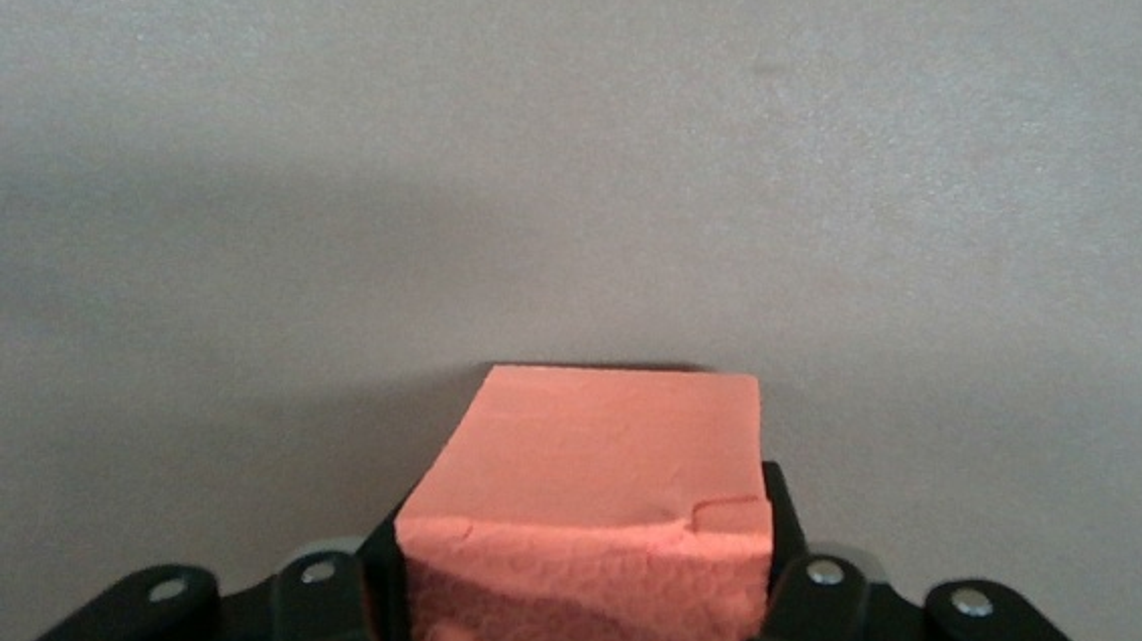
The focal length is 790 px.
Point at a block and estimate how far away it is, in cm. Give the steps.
Position in the image: (587, 530)
Endpoints: (397, 534), (771, 534)
Span in the image = 771 - 397 = 374 px
Real span ≈ 5.8 cm
Depth = focal length * real span / span in the image = 790 * 5.8 / 374 = 12.3 cm
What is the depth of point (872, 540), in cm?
19.5
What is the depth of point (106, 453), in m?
0.170
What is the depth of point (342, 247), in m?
0.173
